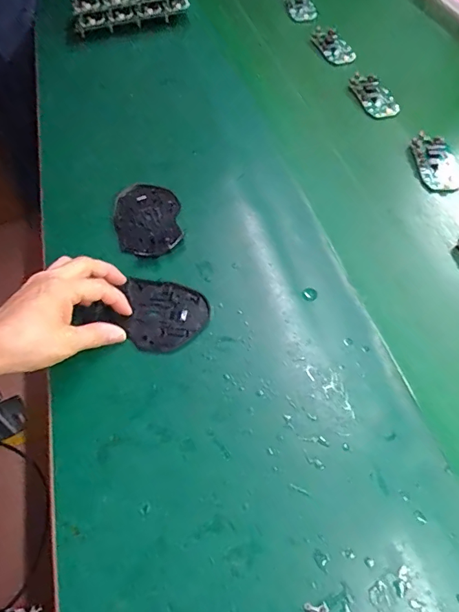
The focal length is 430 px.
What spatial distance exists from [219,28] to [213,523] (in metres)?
0.671

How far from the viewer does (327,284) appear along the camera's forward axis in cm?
42.1

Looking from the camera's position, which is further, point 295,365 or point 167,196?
point 167,196

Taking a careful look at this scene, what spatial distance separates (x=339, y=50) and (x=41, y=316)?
0.590m

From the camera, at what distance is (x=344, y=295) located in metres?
0.411

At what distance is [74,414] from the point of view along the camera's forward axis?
1.205ft

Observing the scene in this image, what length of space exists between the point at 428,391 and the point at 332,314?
105 millimetres

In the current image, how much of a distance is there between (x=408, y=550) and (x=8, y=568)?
832mm

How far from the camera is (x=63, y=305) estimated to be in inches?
13.82

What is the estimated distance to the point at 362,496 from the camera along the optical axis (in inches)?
12.61

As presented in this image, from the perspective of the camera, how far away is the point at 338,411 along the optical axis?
354mm

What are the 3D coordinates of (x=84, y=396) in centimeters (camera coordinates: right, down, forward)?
(-12.6, 7.9, 37.6)

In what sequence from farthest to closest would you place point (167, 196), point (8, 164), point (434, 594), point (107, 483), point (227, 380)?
1. point (8, 164)
2. point (167, 196)
3. point (227, 380)
4. point (107, 483)
5. point (434, 594)

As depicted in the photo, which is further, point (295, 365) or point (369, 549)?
point (295, 365)

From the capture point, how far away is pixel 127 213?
19.16 inches

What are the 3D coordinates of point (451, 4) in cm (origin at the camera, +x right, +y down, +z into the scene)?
(38.3, -52.0, 74.5)

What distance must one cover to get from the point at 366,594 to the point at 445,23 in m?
0.876

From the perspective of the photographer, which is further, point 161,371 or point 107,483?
point 161,371

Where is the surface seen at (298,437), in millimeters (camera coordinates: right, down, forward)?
(55, 105, 346)

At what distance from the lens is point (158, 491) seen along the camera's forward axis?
0.331m

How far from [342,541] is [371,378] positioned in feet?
0.419

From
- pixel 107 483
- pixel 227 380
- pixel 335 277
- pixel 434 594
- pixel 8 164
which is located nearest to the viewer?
pixel 434 594

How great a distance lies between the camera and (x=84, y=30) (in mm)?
658
